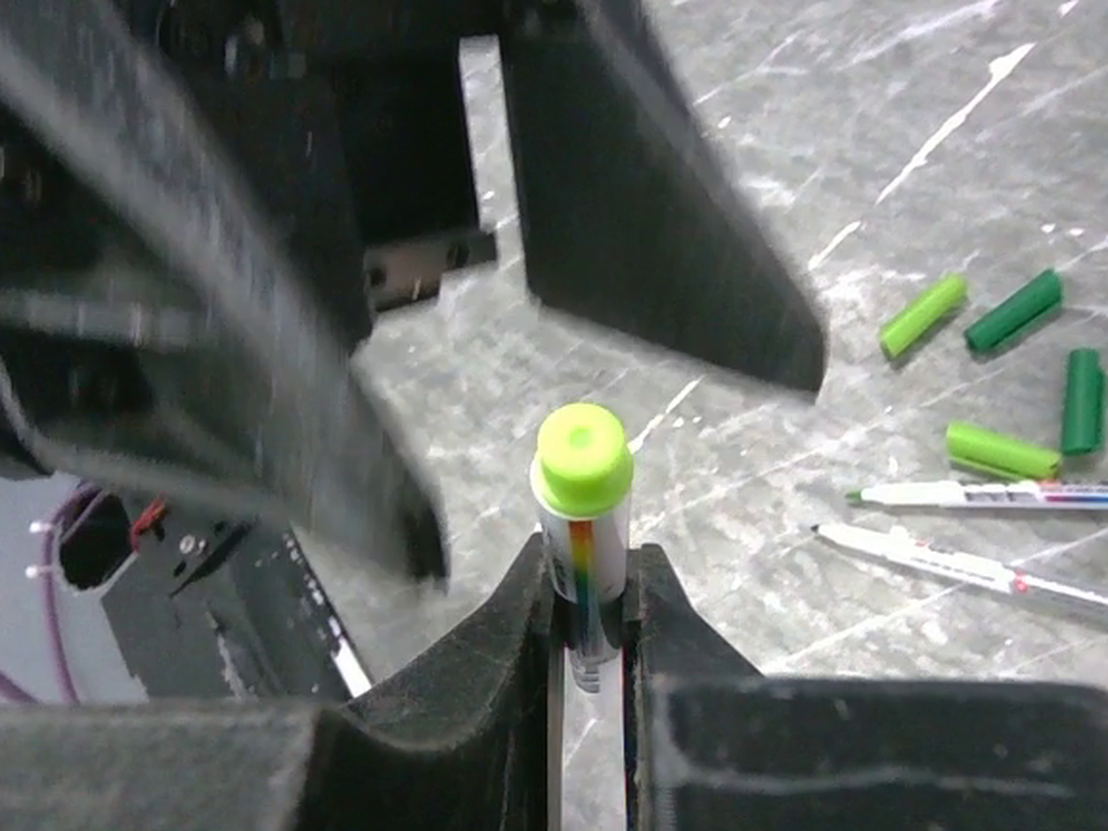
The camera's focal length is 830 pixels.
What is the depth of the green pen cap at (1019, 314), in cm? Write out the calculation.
True size ≈ 4.3 cm
Opposite edges: (971, 351), (1061, 283)
Apparent size = √((1061 - 971)² + (351 - 283)²) = 113 px
Distance from the camera = focal length × true size / apparent size = 830 × 4.3 / 113 = 31.6 cm
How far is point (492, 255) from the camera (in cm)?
18.2
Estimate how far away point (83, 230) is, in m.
0.119
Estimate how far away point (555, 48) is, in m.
0.141
